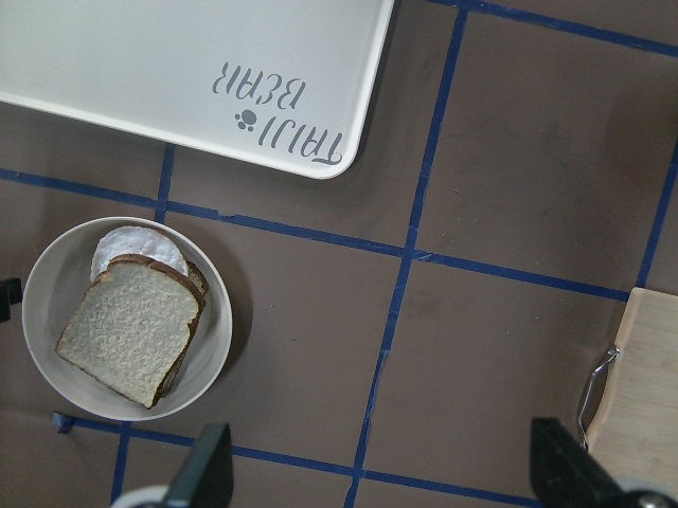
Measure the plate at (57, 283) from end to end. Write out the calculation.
True size ≈ 19.8 cm
Edge pixels: (22, 319), (231, 319)
Size in the image = 231 - 22 = 209 px
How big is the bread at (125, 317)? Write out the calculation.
True size ≈ 10.4 cm
Edge pixels: (84, 294), (185, 353)
Size in the image = sqrt((185 - 84)^2 + (353 - 294)^2) = 117 px
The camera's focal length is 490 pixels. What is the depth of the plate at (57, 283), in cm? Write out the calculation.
Distance from the camera = focal length * true size / size in the image = 490 * 19.8 / 209 = 46.4 cm
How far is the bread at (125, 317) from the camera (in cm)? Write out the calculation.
Distance from the camera = focal length * true size / size in the image = 490 * 10.4 / 117 = 43.6 cm
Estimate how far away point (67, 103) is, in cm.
46.0
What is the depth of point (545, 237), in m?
0.484
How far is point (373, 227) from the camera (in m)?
0.480
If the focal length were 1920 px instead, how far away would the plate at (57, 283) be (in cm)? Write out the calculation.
Distance from the camera = focal length * true size / size in the image = 1920 * 19.8 / 209 = 181.9 cm
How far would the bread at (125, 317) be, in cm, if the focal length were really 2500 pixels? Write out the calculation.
Distance from the camera = focal length * true size / size in the image = 2500 * 10.4 / 117 = 222.2 cm
